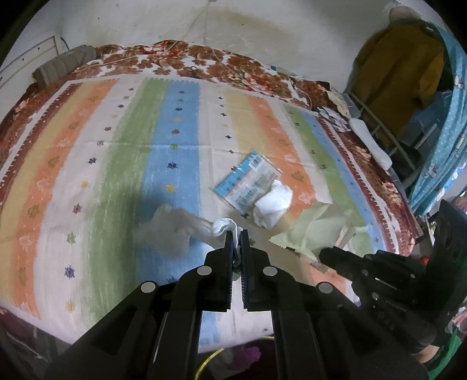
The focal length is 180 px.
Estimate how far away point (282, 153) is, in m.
0.52
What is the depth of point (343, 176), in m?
0.59
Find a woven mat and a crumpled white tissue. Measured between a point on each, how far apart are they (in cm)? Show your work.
Woven mat: at (123, 164), depth ~ 32.3 cm
Crumpled white tissue: at (273, 207), depth ~ 37.6 cm
Offset across the image ~ 33.3 cm
Depth offset = 37.6 - 32.3 = 5.3 cm
Distance = sqrt(offset across the image**2 + depth offset**2) = sqrt(33.3**2 + 5.3**2) = 33.7 cm
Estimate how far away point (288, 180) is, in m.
0.47
